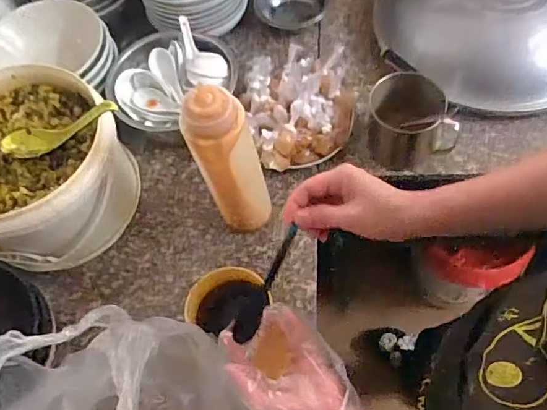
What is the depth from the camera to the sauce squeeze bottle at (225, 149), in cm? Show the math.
Opposite edges: (201, 84), (247, 232)
True size parallel to the image plane ≈ 18.5 cm
Size in pixels = √((247 − 201)² + (232 − 84)²) = 155 px
Focal length ≈ 500 px
Depth = focal length × true size ÷ size in pixels = 500 × 18.5 ÷ 155 = 59.7 cm
